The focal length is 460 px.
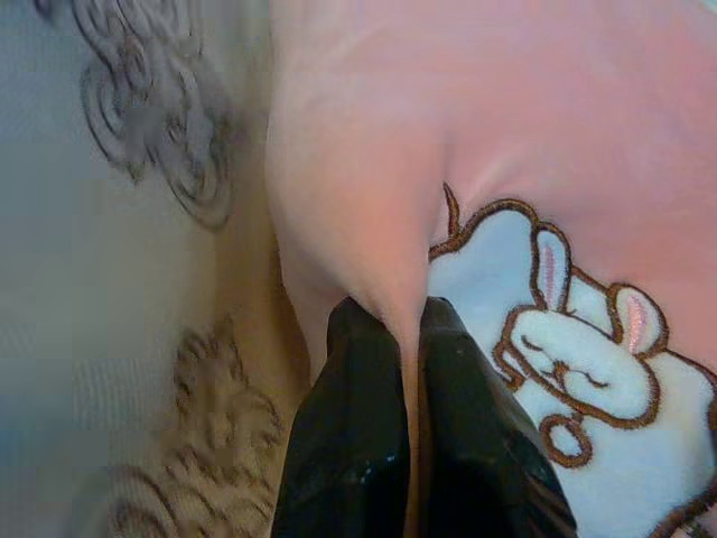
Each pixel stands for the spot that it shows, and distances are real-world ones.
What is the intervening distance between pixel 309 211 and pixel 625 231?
8.9cm

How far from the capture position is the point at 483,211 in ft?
0.364

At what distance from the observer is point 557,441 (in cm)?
9.7

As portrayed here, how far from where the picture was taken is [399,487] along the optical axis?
0.061 m

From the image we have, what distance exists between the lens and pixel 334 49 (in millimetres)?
122

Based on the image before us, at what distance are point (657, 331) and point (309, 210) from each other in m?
0.093

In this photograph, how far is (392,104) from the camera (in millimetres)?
107

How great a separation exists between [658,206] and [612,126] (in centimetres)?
2.6

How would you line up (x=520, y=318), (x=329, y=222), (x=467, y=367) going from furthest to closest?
(x=520, y=318) → (x=329, y=222) → (x=467, y=367)

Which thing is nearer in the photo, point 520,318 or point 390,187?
point 390,187

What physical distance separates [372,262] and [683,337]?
87 mm

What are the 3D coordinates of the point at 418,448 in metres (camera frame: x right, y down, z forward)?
(0.009, 0.027, 0.070)

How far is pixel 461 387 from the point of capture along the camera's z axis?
6.6cm

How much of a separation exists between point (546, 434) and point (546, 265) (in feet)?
0.137

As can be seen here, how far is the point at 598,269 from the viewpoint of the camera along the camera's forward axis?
0.406 ft

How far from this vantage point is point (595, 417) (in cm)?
10.1

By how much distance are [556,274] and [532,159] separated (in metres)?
0.030

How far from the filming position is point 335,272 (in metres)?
0.089

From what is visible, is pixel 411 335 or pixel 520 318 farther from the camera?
pixel 520 318

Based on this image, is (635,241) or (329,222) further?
(635,241)

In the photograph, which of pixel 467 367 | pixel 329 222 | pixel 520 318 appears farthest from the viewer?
pixel 520 318

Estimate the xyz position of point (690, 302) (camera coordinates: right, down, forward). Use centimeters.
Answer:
(8.6, 0.8, 11.8)

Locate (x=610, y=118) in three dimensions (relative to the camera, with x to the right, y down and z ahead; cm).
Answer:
(7.2, -4.5, 13.1)
